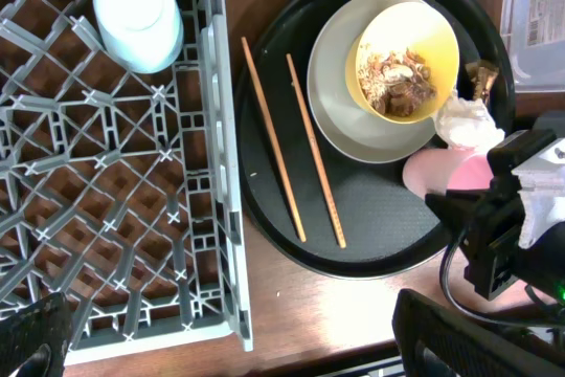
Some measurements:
**Question:** If you stood in front of the camera looking at it, would the pink cup be on your right?
**Answer:** no

**Question:** If you cut the picture in two and binned the half without the pink cup, which half, left or right, did you bin?
**Answer:** left

